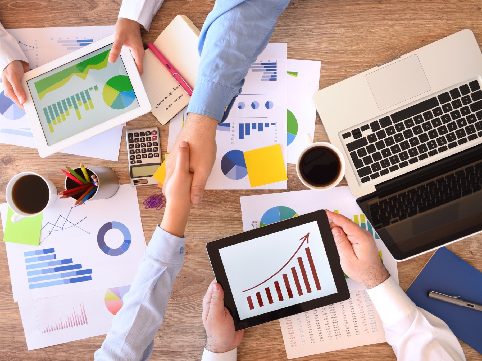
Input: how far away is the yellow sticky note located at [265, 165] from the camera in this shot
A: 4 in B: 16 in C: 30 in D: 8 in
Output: C
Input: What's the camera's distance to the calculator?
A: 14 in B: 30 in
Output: B
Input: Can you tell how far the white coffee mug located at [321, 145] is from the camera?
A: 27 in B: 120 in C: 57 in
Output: A
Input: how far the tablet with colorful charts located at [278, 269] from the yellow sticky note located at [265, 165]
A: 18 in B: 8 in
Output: B
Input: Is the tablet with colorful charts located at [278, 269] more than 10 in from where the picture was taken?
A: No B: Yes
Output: B
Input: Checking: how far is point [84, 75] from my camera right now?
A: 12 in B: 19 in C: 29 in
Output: C
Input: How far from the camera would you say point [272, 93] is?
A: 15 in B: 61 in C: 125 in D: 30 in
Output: D
